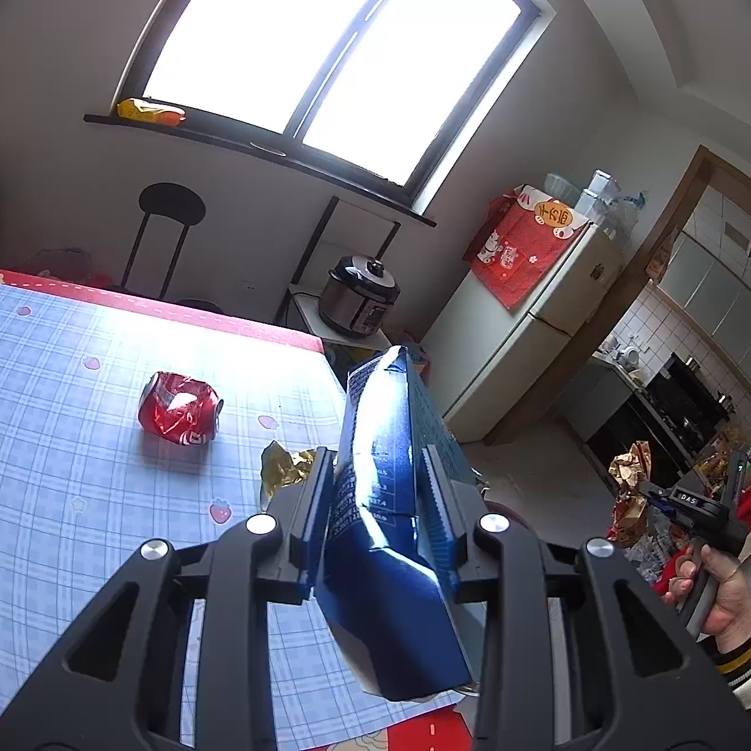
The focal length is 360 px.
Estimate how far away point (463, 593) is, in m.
0.07
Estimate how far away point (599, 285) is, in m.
1.44
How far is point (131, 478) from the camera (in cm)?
30.4
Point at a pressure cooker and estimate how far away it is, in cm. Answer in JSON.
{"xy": [361, 293], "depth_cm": 126.0}
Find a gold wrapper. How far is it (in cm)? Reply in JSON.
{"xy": [281, 468], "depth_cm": 39.4}
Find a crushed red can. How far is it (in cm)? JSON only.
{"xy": [178, 408], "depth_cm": 36.2}
